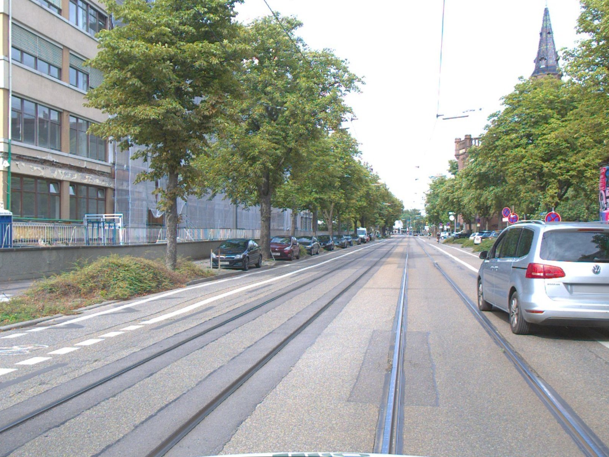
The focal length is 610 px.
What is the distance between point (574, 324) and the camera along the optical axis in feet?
27.7

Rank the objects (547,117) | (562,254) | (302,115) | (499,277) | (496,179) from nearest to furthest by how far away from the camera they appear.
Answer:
(562,254)
(499,277)
(302,115)
(547,117)
(496,179)

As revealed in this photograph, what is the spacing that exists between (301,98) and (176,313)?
68.3 ft

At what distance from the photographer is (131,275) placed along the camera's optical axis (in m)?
16.7

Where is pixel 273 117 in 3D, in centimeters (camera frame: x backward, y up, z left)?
(-3469, 597, 179)

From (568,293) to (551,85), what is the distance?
32709 mm

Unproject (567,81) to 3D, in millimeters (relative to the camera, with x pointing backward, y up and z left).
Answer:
(-22694, 5127, -9617)

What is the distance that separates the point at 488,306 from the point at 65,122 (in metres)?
33.1

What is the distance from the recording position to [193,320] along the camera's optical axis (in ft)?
36.5

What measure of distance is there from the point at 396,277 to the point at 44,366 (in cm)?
1526

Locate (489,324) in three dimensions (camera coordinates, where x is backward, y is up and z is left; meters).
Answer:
(-10.75, -1.58, -3.21)

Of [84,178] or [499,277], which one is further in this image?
[84,178]

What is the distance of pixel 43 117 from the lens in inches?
1656

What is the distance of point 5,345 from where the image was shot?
911 cm

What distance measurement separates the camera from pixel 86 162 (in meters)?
40.6

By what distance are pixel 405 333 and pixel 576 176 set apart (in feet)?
119

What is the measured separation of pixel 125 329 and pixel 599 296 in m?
7.30

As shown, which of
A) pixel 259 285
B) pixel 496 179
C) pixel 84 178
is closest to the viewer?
pixel 259 285

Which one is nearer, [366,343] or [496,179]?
[366,343]

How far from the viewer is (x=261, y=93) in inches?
1327

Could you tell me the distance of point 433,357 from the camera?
7600 mm

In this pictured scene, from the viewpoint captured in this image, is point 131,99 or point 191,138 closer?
point 131,99

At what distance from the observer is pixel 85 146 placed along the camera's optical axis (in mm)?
41326
